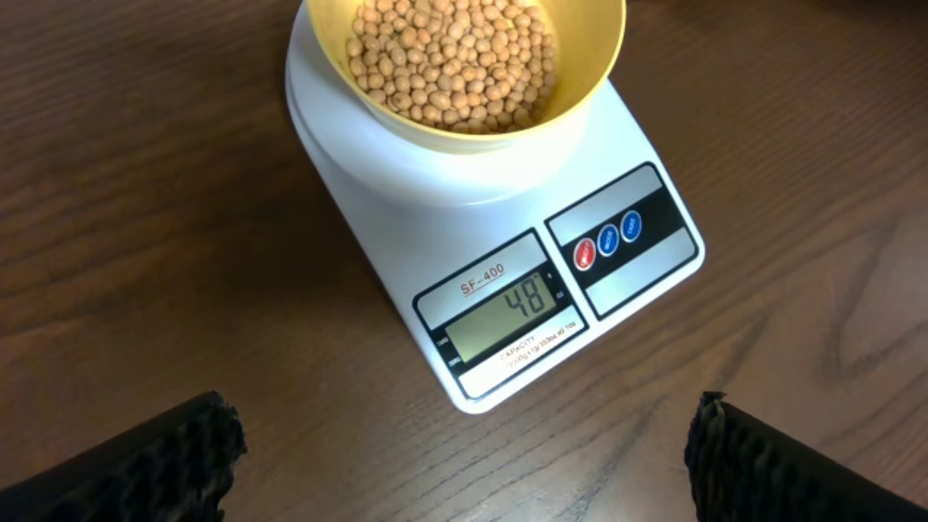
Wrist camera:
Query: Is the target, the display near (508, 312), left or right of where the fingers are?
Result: right
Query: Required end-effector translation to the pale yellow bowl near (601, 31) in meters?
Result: right 0.053, up 0.073, forward 0.137
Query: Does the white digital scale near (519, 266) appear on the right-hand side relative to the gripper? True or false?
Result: True
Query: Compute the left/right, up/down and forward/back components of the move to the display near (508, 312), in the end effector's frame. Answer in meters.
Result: right 0.019, down 0.045, forward 0.115
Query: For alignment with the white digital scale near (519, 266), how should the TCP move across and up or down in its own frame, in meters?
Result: right 0.025, down 0.027
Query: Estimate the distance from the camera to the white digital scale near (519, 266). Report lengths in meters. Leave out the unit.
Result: 0.221
